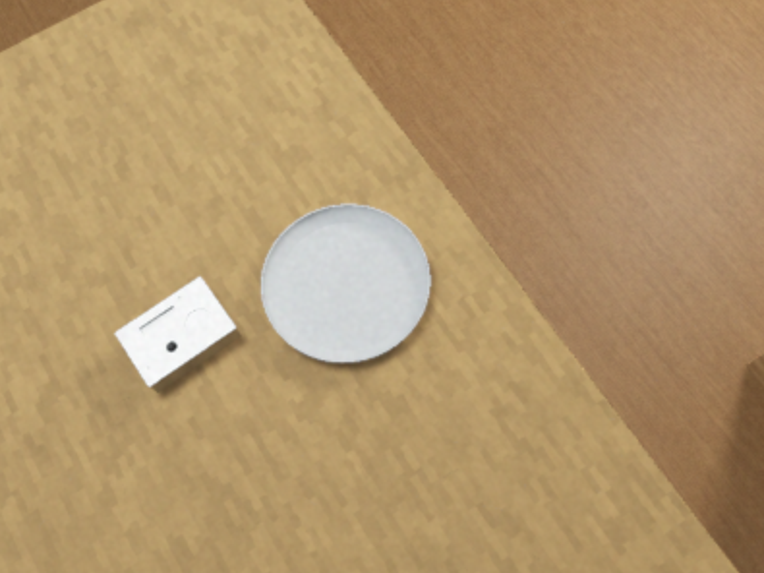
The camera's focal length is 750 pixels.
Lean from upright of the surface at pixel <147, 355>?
90 degrees
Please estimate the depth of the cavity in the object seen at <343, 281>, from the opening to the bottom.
1.8 cm
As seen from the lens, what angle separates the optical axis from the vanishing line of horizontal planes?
69 degrees
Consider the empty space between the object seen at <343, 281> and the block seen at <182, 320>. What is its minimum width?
4.7 cm
